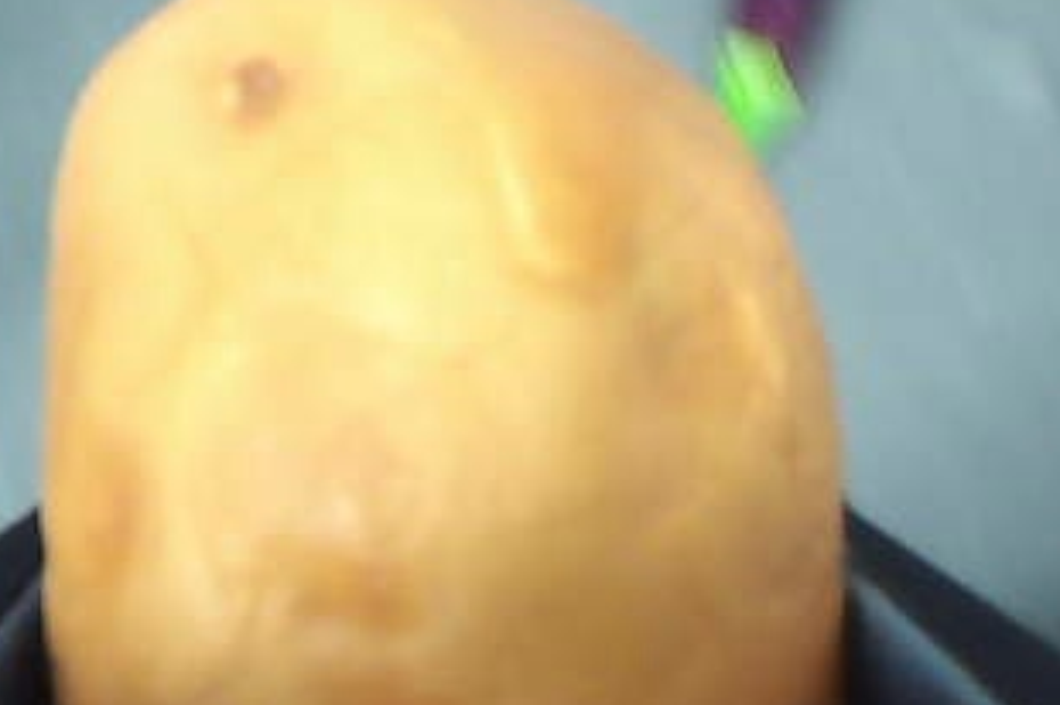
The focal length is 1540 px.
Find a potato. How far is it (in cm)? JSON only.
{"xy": [442, 508], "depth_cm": 8.4}
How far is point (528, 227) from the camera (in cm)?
8.9
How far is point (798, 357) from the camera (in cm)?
10.1
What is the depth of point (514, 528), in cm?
8.5
